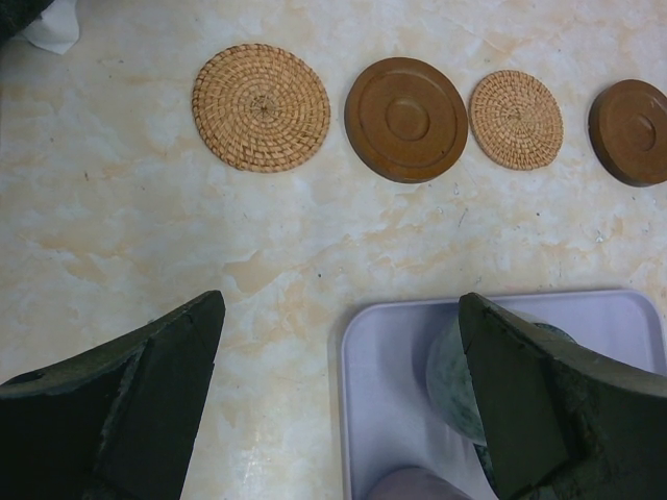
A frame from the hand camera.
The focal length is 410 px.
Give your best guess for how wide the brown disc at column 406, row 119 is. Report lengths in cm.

10.7 cm.

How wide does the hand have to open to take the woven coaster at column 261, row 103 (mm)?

107 mm.

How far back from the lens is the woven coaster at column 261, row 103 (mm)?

318 mm.

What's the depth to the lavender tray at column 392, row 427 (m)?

0.309 m.

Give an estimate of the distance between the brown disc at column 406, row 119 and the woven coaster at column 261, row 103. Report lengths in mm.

121 mm.

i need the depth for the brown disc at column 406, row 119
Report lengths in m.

0.344 m.

